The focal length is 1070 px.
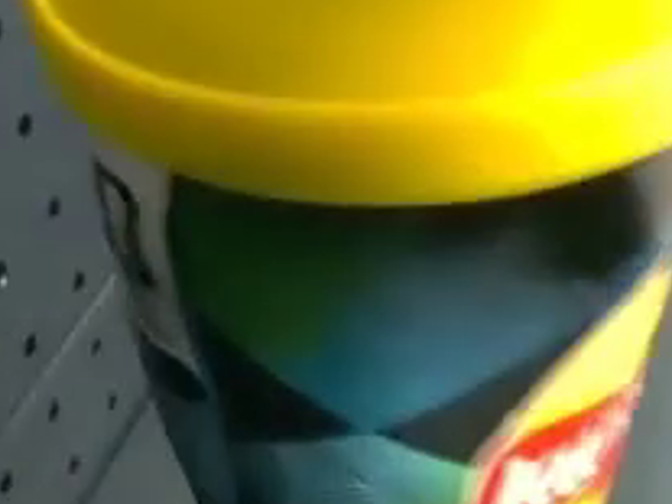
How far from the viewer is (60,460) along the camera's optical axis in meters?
0.278

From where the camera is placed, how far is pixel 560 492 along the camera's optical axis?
118 millimetres

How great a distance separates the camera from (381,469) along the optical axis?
0.108 meters

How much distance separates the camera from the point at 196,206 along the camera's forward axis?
0.092 metres

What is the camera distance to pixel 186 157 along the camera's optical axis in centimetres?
8.8

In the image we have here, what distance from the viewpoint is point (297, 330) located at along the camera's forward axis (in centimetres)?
9.7

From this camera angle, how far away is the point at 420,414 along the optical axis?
4.02 inches

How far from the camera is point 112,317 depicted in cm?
29.1

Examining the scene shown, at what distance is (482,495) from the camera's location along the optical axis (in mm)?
112

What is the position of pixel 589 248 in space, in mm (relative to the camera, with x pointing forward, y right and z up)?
(94, 22, 0)

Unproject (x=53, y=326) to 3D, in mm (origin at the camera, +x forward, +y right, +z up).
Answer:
(266, -71, -19)

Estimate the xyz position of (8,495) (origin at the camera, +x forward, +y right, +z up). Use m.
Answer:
(0.258, -0.082, -0.061)
